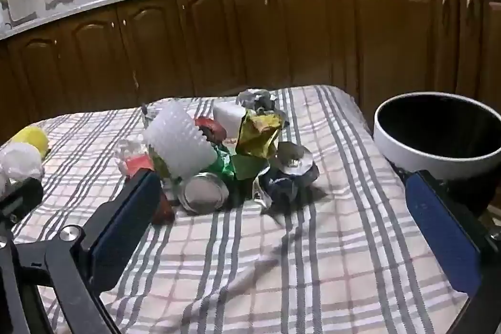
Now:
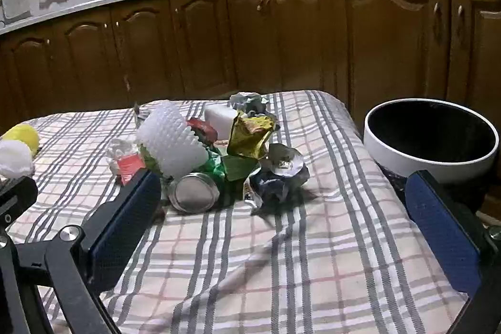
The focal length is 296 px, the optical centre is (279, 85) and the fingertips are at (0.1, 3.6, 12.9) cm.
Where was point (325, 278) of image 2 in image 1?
[335, 278]
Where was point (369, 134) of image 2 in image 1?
[378, 129]
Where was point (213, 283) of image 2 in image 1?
[223, 284]
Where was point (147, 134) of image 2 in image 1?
[154, 135]
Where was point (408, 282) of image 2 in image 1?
[417, 282]
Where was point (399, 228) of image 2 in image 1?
[409, 227]
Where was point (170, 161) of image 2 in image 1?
[178, 161]
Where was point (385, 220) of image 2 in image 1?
[395, 218]
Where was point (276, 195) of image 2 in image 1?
[285, 194]
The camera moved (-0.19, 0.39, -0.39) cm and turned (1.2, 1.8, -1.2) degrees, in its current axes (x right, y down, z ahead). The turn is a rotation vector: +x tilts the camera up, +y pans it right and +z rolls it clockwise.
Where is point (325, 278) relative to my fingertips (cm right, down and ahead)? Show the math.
Same point in image 1: (335, 278)
Lens distortion: too large to triangulate
Depth by eye ≈ 19.6 cm
Right of the camera ≈ 3.6 cm
Down from the camera ≈ 15.3 cm
From the fingertips = (right, down, depth) - fingertips = (3.6, 15.3, 19.6) - (0.1, 3.6, 12.9) = (3.5, 11.7, 6.7) cm
Between the fingers? no
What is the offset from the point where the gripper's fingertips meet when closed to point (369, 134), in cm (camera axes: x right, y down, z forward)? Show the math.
Same point in image 1: (378, 129)
Lens distortion: small
Without the rotation = (378, 129) rotated by (-1.2, -1.8, 1.2) degrees = (367, 137)
Shift in y = 137 - 134 = 3 px, too small to triangulate
Depth by eye ≈ 35.4 cm
Right of the camera ≈ 11.2 cm
Down from the camera ≈ 6.0 cm
From the fingertips = (right, down, depth) - fingertips = (11.2, 6.0, 35.4) - (0.1, 3.6, 12.9) = (11.1, 2.4, 22.5) cm
Between the fingers? no
